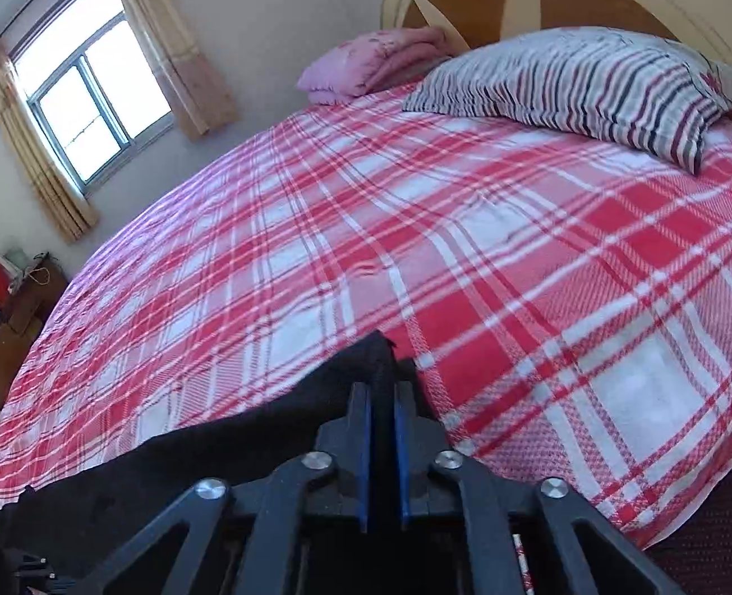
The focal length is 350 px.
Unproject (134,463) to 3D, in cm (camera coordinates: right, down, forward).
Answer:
(-16.9, 12.0, 18.6)

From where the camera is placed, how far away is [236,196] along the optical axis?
2.324ft

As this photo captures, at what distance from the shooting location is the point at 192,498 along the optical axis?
62 millimetres

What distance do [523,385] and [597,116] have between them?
332mm

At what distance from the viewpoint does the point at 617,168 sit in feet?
0.711

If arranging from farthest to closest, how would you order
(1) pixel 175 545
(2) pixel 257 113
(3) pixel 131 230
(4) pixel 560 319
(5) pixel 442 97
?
1. (2) pixel 257 113
2. (3) pixel 131 230
3. (5) pixel 442 97
4. (4) pixel 560 319
5. (1) pixel 175 545

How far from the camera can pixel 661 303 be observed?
0.384ft

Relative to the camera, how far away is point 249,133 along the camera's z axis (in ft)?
6.662

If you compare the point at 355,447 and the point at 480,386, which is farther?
the point at 480,386

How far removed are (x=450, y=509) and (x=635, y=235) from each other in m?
0.184

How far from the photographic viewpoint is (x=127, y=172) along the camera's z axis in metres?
1.910

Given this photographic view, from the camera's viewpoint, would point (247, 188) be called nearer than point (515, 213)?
No

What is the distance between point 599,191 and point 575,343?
0.145 metres

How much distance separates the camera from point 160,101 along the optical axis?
1.781m

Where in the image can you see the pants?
[283, 431]

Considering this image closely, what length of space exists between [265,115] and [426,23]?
4.461 feet

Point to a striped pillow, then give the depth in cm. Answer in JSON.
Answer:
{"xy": [586, 83], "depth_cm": 28.0}

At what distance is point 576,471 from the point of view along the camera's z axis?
10.0 centimetres

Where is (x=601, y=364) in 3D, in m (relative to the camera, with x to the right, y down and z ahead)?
(0.100, 0.028, 0.119)
